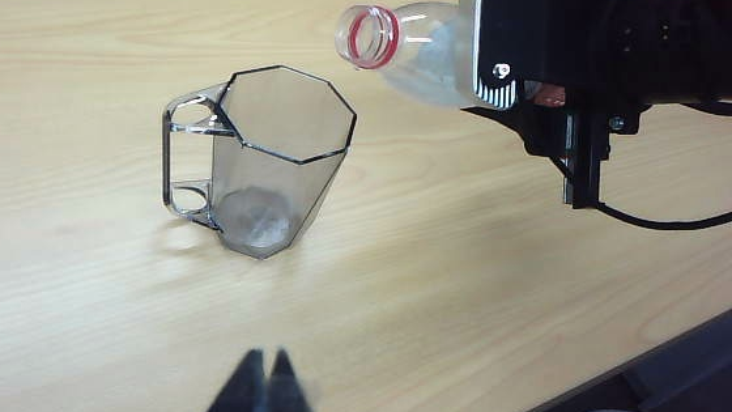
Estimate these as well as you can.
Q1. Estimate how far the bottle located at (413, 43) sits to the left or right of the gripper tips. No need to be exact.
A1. 0.05 m to the right

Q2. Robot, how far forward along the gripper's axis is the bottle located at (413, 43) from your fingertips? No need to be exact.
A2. 0.23 m

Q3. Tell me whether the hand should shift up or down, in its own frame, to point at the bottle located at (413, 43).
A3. down

